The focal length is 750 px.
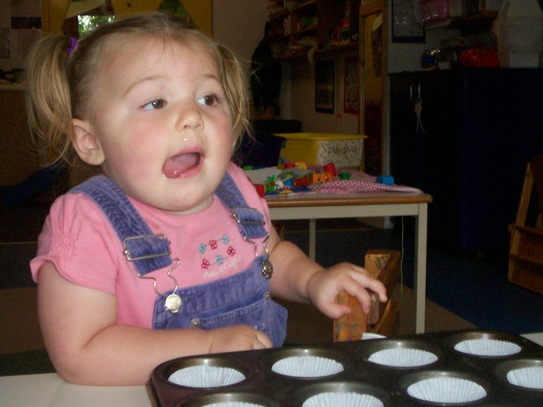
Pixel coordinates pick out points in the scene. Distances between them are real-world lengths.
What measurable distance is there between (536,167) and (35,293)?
2.32 metres

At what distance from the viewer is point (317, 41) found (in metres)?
6.71

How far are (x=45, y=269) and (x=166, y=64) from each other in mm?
263

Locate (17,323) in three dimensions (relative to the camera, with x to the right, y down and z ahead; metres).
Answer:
(-0.97, 0.46, 2.93)

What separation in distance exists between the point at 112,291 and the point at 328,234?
4.18 meters

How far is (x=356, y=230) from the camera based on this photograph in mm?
5095

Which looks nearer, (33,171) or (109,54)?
(109,54)

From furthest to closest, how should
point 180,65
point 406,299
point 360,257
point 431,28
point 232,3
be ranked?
point 232,3
point 431,28
point 360,257
point 406,299
point 180,65

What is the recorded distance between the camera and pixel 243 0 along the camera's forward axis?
8548mm

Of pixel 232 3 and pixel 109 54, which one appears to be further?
pixel 232 3

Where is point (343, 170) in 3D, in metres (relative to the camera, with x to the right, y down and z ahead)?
(0.28, -0.13, 2.87)

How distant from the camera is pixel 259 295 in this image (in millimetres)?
978

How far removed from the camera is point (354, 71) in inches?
240

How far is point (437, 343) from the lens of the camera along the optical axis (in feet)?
2.07

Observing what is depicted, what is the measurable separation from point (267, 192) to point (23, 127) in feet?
20.5

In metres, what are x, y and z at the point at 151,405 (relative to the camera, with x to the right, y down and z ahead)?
(-0.09, 0.15, 0.57)

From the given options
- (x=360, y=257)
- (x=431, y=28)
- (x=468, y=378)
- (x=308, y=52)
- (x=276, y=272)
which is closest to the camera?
(x=468, y=378)

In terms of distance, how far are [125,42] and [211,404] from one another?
512mm

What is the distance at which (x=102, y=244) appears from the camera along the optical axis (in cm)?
82

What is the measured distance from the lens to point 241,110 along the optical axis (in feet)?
3.60

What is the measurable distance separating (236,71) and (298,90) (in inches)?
277

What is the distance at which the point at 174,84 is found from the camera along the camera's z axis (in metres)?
0.86

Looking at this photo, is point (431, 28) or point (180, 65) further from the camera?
point (431, 28)
